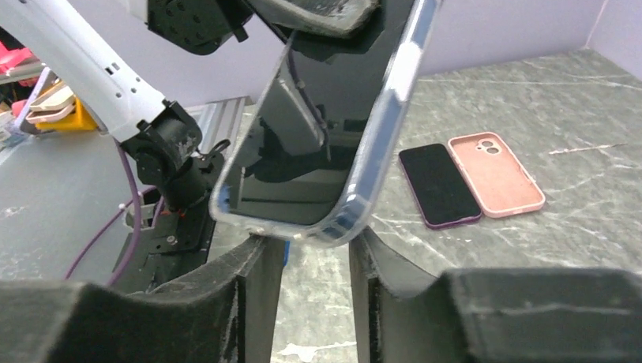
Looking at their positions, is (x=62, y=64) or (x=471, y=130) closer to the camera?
(x=62, y=64)

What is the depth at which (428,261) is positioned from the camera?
0.39m

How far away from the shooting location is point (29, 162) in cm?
69.7

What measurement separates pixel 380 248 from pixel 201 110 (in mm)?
703

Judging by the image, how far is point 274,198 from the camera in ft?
0.35

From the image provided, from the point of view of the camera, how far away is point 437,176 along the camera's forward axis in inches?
18.34

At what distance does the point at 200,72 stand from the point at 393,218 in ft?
1.65

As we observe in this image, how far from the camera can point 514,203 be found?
41.4cm

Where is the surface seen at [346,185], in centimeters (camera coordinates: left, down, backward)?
(-0.7, 0.1, -8.8)

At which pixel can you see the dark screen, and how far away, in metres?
(321, 145), 0.103 metres

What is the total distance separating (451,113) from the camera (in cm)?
57.8

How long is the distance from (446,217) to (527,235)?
9.1 centimetres

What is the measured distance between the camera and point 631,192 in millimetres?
401

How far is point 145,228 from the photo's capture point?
0.49 m

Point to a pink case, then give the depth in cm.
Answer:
[495,172], 45.8 cm

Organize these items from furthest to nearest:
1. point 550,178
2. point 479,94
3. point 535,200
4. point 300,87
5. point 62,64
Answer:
point 479,94 > point 550,178 > point 535,200 > point 62,64 > point 300,87

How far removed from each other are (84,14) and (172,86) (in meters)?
0.18

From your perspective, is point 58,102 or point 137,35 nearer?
point 137,35

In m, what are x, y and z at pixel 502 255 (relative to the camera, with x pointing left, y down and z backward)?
(-0.202, 0.082, -0.374)
